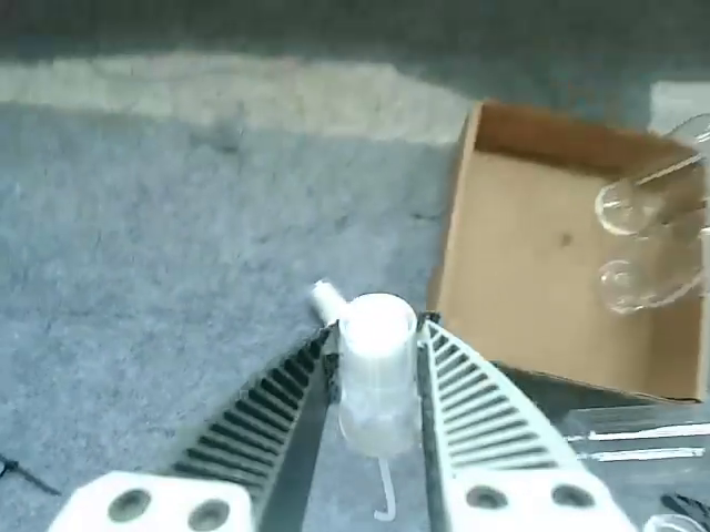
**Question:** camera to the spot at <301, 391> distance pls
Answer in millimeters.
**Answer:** It's 109 mm away.

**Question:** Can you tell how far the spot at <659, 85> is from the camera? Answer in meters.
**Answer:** Depth: 0.362 m.

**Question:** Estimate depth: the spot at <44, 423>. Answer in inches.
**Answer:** It's about 11.5 in away.

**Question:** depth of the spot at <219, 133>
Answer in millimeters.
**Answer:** Estimated at 340 mm.

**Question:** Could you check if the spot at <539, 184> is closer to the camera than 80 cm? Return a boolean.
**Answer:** true

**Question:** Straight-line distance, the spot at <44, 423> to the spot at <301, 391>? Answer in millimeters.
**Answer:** roughly 256 mm

